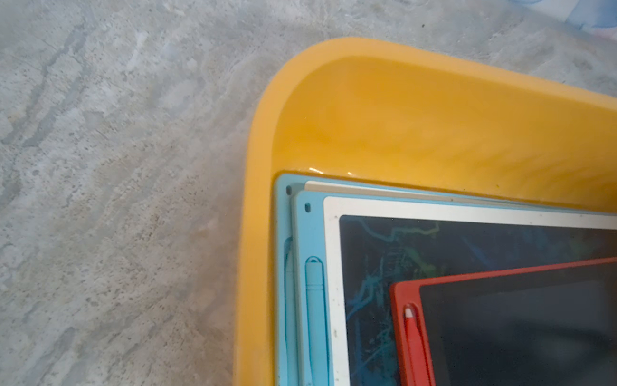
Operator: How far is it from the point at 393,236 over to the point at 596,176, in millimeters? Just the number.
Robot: 144
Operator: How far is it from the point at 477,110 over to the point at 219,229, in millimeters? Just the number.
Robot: 140
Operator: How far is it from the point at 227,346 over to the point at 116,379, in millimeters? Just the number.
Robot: 50
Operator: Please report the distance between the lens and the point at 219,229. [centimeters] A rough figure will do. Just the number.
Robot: 16
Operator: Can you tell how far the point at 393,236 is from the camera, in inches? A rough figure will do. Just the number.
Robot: 7
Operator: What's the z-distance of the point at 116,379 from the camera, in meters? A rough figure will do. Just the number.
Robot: 0.12
